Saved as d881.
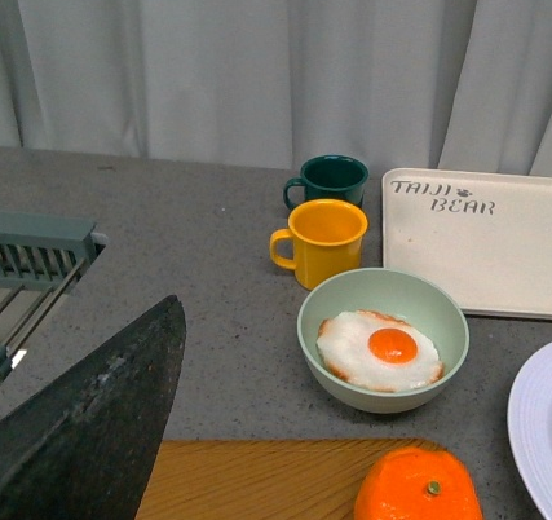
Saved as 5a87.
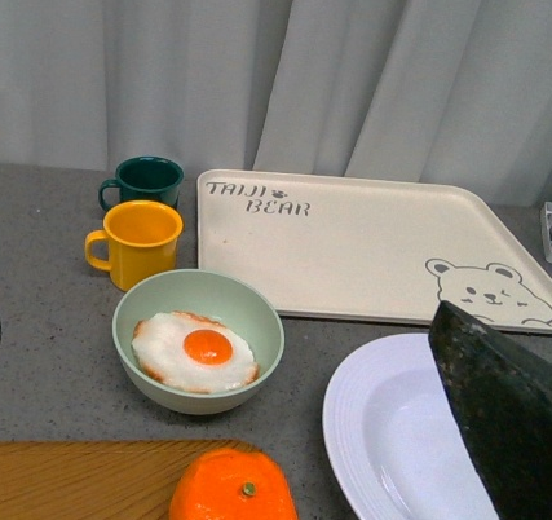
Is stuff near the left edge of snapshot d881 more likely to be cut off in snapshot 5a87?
yes
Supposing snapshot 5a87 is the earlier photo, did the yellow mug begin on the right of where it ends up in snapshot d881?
no
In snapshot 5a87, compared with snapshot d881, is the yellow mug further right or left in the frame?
left
